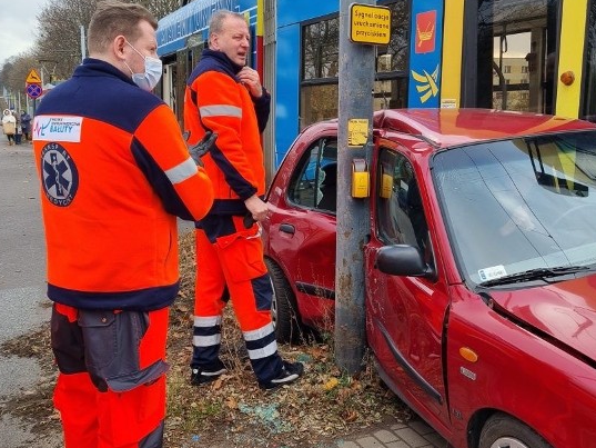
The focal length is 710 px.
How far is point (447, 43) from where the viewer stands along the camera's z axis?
226 inches

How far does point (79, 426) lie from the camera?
2.77m

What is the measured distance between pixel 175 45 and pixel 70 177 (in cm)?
1278

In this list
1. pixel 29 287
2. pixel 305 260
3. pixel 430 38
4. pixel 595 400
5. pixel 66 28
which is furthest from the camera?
pixel 66 28

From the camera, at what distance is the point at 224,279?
14.1 feet

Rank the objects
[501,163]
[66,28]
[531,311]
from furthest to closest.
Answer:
[66,28] → [501,163] → [531,311]

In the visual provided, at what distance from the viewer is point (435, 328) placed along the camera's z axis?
118 inches

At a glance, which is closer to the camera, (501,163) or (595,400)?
(595,400)

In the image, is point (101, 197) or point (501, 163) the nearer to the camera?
point (101, 197)

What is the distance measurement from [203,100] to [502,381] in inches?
88.8

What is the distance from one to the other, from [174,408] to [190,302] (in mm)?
2339

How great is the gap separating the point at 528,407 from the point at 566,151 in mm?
1549

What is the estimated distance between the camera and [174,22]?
49.4ft

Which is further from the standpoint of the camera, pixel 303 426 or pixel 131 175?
pixel 303 426

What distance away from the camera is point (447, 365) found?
292 centimetres

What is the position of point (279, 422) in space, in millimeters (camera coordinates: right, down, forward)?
(-99, 1067, 3816)

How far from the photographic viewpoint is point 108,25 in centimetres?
264

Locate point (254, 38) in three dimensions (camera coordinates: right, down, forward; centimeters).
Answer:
(-58, -252, 976)

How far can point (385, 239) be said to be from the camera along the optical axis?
3.82m

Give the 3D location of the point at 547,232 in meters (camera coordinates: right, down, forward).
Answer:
(1.10, 0.04, 3.06)

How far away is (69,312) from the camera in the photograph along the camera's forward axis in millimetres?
2668

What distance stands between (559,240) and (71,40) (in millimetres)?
43970

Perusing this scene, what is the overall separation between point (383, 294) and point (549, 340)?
1.30 meters
